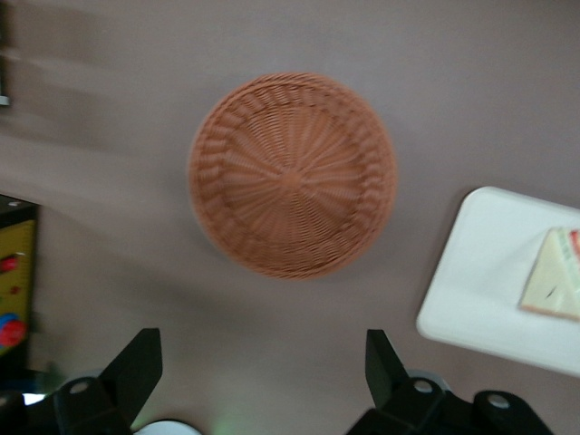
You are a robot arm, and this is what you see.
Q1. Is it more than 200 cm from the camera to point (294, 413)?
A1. No

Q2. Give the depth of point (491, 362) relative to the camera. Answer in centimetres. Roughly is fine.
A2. 61 cm

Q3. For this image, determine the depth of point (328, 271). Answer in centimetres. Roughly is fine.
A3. 53 cm

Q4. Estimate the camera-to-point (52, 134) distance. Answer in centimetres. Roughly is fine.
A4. 55 cm

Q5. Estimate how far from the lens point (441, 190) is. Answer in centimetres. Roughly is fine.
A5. 54 cm

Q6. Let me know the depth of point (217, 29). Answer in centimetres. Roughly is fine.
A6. 50 cm

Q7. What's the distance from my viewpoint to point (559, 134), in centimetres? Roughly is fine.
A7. 52 cm

